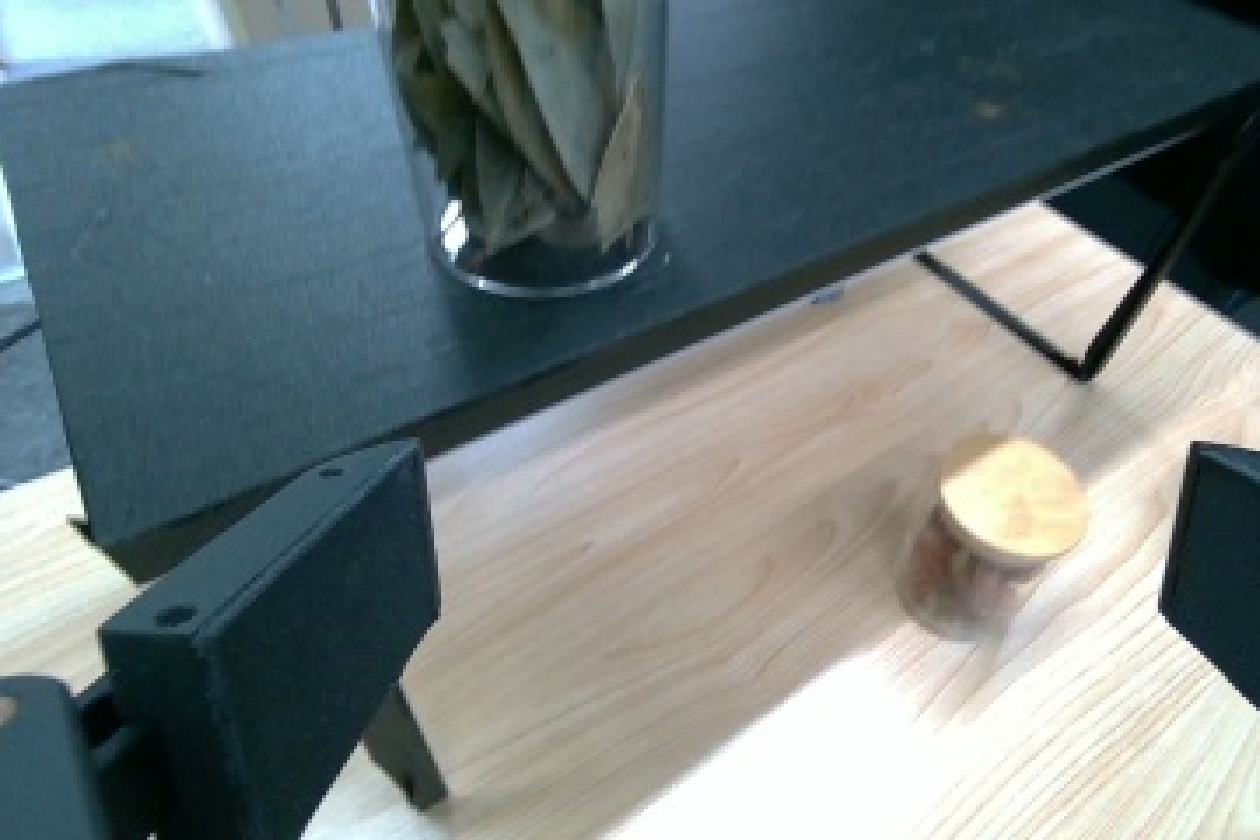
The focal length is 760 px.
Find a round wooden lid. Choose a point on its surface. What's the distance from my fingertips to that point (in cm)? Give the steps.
Where the fingertips would meet: pixel (793, 471), depth ≈ 11.4 cm
Round wooden lid: pixel (1013, 498), depth ≈ 37.2 cm
Forward = object depth − fingertip depth = 37.2 − 11.4 = 25.8 cm
Right of the fingertips ≈ 13.0 cm
Down from the fingertips ≈ 3.1 cm
Total distance = √(forward² + right² + down²) = √(25.8² + 13.0² + 3.1²) = 29.1 cm
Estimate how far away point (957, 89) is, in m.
0.315
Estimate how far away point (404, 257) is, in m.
0.219
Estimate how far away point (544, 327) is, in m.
0.204
